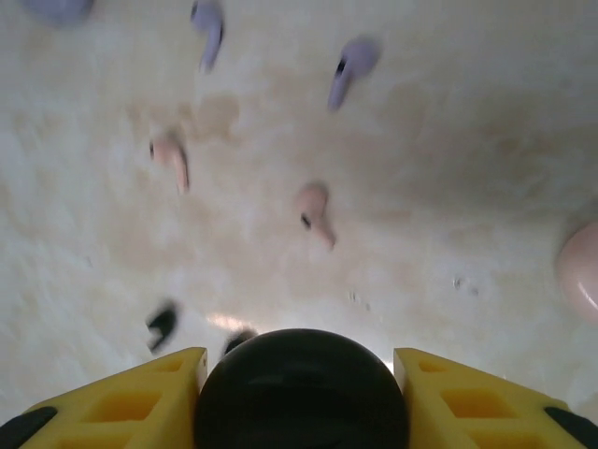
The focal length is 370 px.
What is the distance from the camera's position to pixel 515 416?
0.201 feet

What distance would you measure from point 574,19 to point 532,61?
0.069ft

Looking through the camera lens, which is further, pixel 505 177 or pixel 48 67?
pixel 48 67

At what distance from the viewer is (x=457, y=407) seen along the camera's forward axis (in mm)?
70

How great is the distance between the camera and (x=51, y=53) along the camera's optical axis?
236 millimetres

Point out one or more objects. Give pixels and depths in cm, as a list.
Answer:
- pale pink case (581, 267): 14.9 cm
- round black charging case (301, 398): 7.2 cm

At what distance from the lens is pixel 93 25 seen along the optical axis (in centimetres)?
22.5

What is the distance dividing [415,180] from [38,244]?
0.833 feet

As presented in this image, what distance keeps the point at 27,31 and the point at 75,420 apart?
0.921 ft

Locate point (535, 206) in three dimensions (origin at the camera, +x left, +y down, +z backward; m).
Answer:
(-0.106, -0.010, -0.164)

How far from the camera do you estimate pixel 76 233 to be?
24.4 centimetres

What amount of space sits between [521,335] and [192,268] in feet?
0.582

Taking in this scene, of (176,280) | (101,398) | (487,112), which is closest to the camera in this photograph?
(101,398)

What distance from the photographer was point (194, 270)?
219 mm

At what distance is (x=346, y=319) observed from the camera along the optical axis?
19.5 centimetres

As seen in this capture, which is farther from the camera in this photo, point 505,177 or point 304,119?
point 304,119

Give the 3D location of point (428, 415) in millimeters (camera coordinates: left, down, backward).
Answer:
(-23, 33, -65)

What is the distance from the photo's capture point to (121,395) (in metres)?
0.071
